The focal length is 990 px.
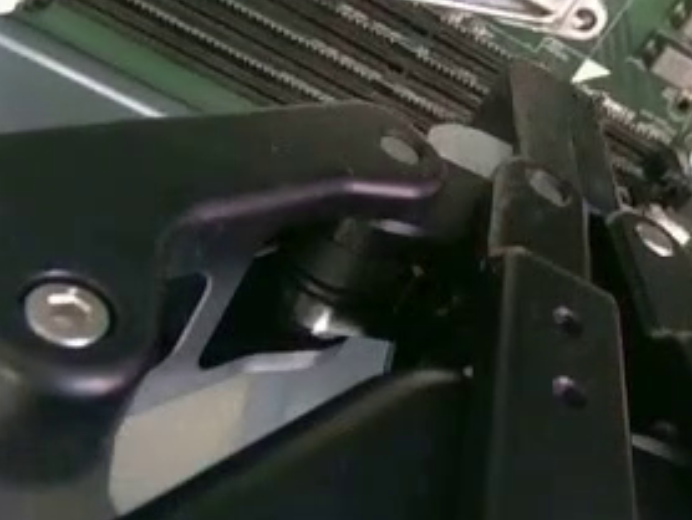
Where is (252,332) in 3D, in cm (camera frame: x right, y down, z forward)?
(-1.0, 0.8, 11.2)

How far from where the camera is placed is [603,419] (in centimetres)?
8.4

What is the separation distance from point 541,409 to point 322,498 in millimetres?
19

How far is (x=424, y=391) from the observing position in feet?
0.294

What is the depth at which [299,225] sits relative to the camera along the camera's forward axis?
0.106 m

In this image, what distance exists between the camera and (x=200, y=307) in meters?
0.101

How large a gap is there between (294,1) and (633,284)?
0.388 ft

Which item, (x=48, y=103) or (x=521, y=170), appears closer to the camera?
(x=521, y=170)

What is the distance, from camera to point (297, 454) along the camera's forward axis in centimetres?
7.8

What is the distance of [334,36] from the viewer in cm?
21.2

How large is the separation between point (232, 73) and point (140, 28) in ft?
0.070

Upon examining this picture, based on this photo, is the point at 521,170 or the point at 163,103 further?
the point at 163,103

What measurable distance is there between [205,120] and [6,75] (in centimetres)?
11.8

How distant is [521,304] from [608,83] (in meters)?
0.137

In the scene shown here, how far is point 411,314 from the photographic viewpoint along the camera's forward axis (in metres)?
0.118

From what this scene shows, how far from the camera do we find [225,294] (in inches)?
4.04

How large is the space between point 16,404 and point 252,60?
0.155 metres

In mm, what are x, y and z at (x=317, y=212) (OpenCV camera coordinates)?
(-3, -5, 104)

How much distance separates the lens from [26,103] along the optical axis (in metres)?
0.203

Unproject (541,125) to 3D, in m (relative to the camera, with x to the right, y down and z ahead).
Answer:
(0.029, -0.020, 0.144)
